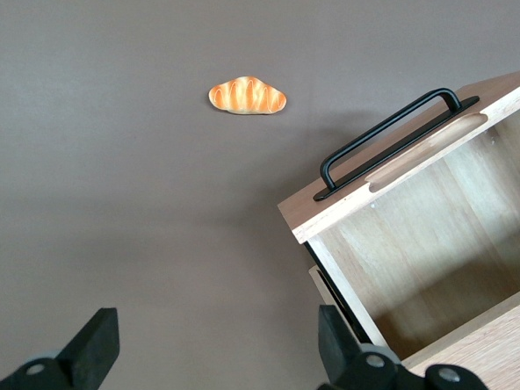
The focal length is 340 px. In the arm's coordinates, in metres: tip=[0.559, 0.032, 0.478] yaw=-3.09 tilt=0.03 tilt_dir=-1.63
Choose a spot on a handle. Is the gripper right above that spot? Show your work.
Handle: at (456, 106)
Spot straight below the gripper: (232, 181)
Offset right in the picture ≈ 0.249 m
Offset up in the picture ≈ 0.107 m
Picture right, in the arm's axes = (cos(yaw), sin(yaw)) = (cos(-3.09), sin(-3.09)) = (-0.999, -0.052)
Picture up, in the arm's axes = (-sin(yaw), cos(yaw)) = (0.052, -0.999)
Move = offset right × picture right + offset up × picture up = 0.249 × (-0.999, -0.052) + 0.107 × (0.052, -0.999) = (-0.243, -0.120) m
Goal = tip + move = (0.559, 0.032) + (-0.243, -0.120) = (0.316, -0.088) m
Length of the move = √((-0.243)² + (-0.120)²) = 0.271 m
Lined up (within 0.02 m)? 0.271 ≥ 0.02, so no
